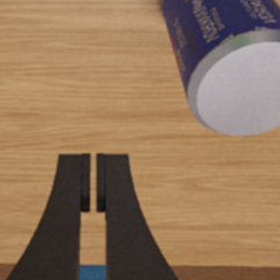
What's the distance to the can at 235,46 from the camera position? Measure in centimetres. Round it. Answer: 19 cm
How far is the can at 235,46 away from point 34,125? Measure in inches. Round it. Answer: 9 in
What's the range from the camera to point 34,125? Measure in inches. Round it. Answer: 15 in
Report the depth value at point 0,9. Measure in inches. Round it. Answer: 11 in
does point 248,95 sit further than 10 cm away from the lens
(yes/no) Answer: Yes
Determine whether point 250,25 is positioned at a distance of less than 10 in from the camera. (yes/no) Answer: Yes
